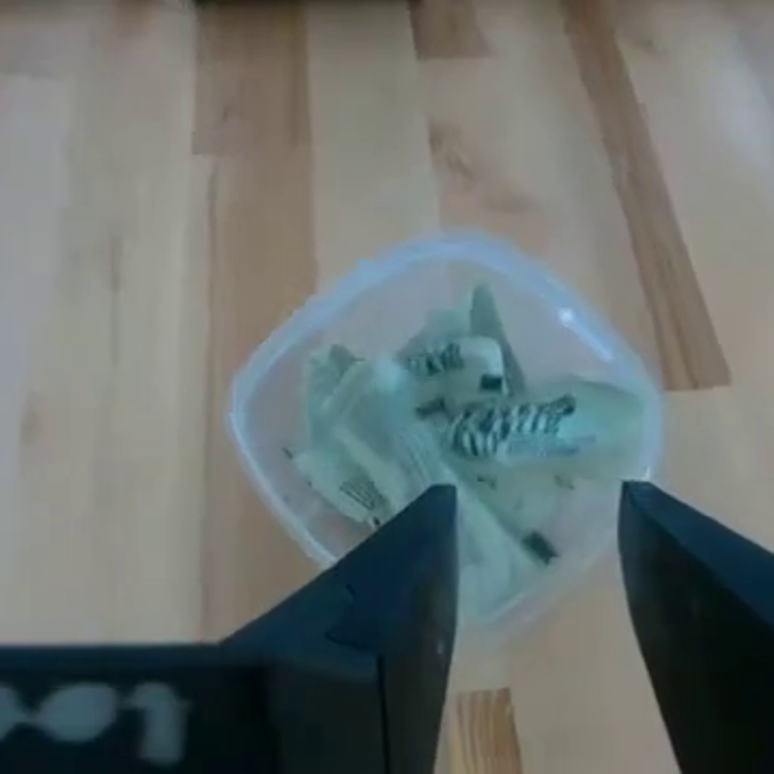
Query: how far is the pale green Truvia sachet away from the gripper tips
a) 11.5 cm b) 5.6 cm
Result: b)
